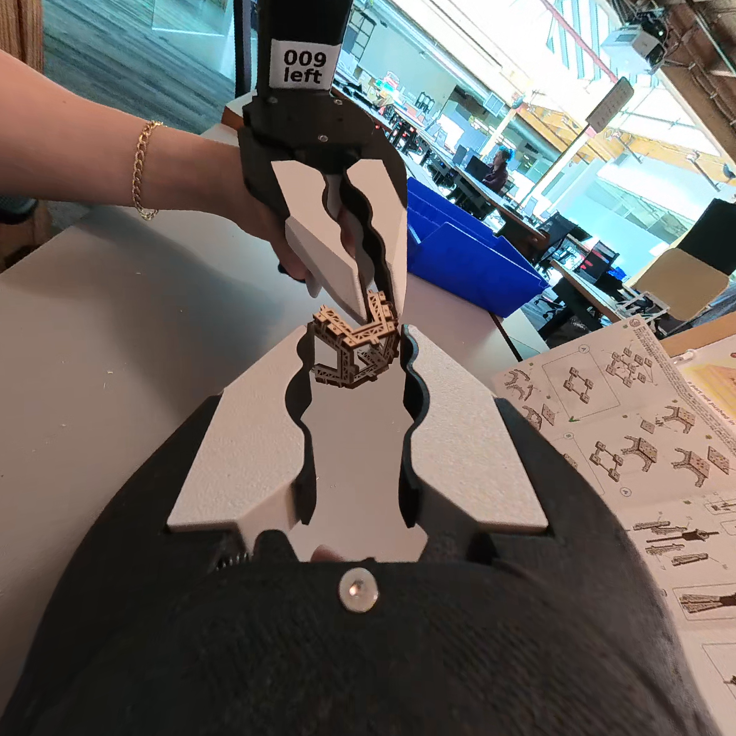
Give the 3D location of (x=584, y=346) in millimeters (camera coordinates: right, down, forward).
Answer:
(237, -25, 377)

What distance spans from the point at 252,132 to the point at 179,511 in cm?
19.6

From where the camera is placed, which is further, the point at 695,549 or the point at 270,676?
the point at 695,549

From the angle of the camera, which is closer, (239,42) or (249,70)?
(239,42)

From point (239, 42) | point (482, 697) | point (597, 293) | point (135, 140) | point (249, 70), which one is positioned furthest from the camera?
point (597, 293)

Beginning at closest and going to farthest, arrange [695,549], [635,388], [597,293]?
[695,549] → [635,388] → [597,293]

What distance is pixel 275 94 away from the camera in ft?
0.628

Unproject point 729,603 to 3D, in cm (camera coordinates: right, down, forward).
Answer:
(24.8, 16.1, 24.7)

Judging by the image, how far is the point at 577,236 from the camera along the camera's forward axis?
445.5 centimetres

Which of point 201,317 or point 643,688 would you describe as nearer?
point 643,688

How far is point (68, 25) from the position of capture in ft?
8.004

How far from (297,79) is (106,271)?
18.3cm

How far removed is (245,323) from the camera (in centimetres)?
27.6

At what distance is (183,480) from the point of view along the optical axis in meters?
0.069

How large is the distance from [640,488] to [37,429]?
0.433 m

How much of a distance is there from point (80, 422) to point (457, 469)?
0.187 metres

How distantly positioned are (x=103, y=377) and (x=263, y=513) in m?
0.177

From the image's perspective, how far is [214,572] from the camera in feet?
0.170

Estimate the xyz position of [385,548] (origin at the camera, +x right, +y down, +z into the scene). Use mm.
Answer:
(10, 112, 214)

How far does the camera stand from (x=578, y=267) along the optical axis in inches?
165.98

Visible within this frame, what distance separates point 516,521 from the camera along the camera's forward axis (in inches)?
2.56

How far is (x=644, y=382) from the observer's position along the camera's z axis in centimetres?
35.0

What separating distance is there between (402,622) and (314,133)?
0.220 meters
